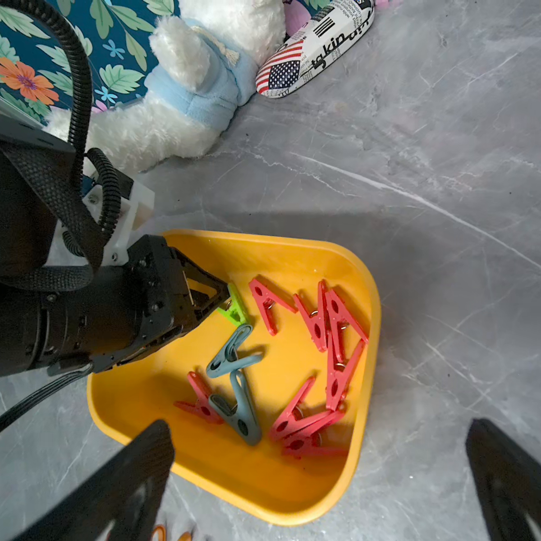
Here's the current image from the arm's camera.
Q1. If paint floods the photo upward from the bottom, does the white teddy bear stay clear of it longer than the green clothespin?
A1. yes

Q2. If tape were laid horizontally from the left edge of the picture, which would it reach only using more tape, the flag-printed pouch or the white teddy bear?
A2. the flag-printed pouch

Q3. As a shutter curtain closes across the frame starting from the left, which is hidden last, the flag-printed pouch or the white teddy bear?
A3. the flag-printed pouch

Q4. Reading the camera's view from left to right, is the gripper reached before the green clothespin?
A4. no

